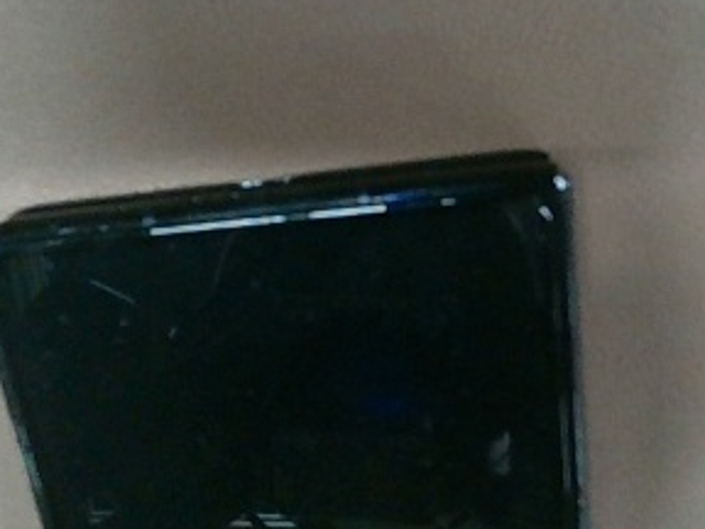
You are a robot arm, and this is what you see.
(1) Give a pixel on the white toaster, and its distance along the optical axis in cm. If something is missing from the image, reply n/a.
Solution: n/a
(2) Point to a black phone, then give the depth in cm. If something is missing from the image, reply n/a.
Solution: (302, 510), 12 centimetres
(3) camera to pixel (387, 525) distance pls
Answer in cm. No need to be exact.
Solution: The depth is 12 centimetres.
